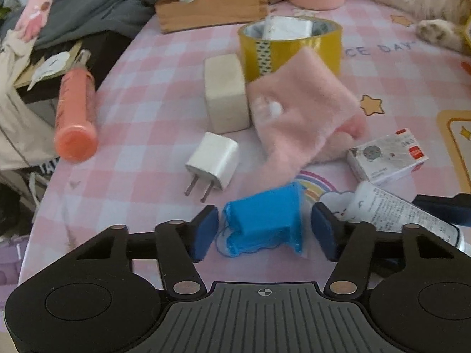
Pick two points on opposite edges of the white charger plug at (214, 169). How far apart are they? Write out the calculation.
Real span: about 3.1 cm
Opposite edges: (189, 158), (231, 178)
Span in pixels = sqrt((231 - 189)^2 + (178 - 158)^2) = 47 px
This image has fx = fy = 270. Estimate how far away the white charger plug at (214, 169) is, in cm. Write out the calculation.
Depth = focal length * real span / span in pixels = 270 * 3.1 / 47 = 17.8 cm
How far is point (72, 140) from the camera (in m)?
0.184
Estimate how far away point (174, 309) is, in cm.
5.1
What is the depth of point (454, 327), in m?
0.037
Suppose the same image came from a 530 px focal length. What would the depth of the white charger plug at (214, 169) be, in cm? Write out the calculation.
Depth = focal length * real span / span in pixels = 530 * 3.1 / 47 = 35.0 cm
